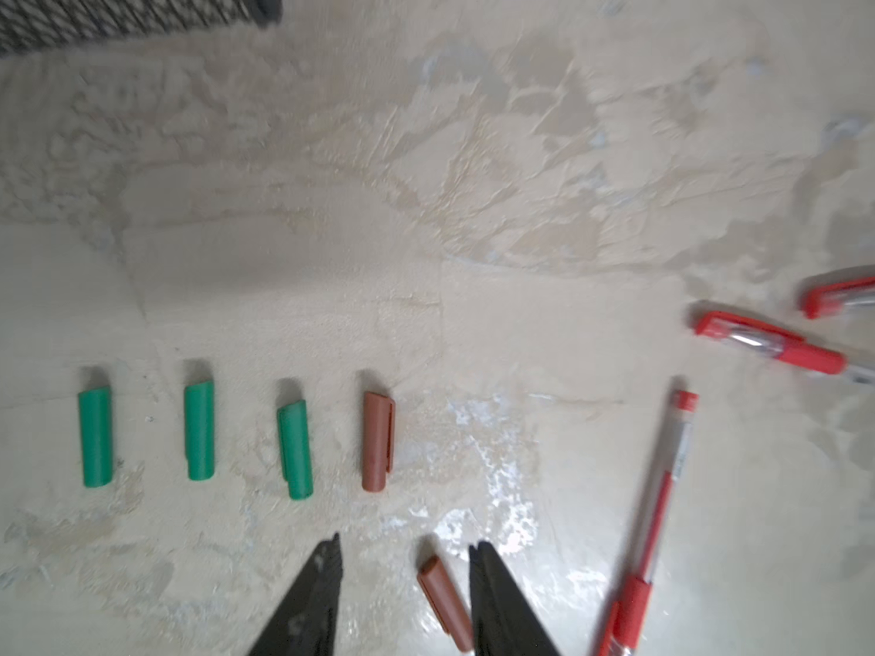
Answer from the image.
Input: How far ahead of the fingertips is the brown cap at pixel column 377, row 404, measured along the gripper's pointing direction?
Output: Close to 82 millimeters.
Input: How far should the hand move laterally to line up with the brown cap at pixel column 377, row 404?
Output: Maybe 14 millimeters left.
